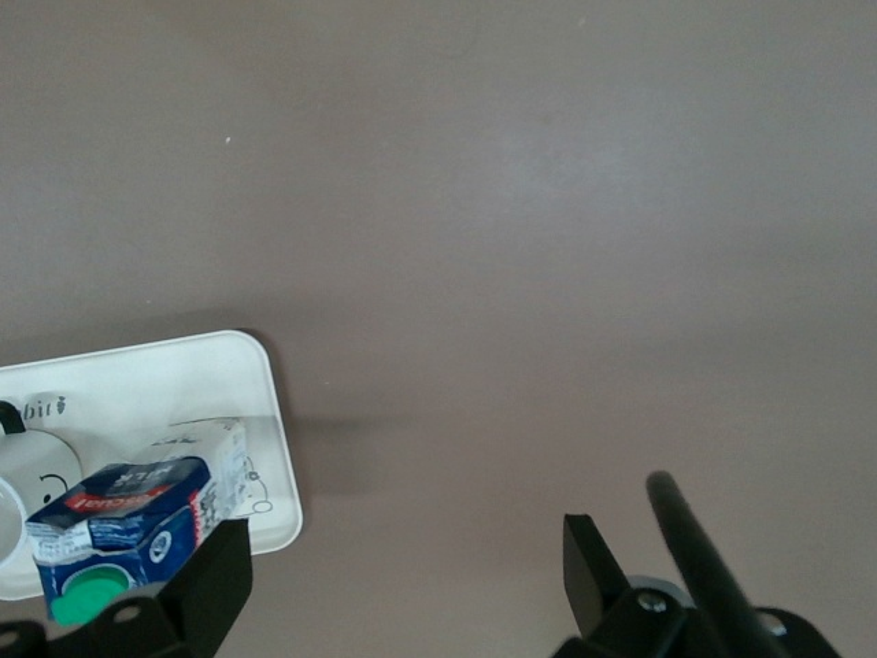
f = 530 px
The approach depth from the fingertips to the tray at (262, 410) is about 33 cm.
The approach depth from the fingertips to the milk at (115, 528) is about 13 cm.
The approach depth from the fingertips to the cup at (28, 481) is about 25 cm.
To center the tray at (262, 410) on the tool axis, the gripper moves 15 cm left and 5 cm down.
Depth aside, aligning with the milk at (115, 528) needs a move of 17 cm left and 7 cm down.
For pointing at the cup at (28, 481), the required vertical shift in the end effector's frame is down.
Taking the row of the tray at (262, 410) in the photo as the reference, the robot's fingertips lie below it.
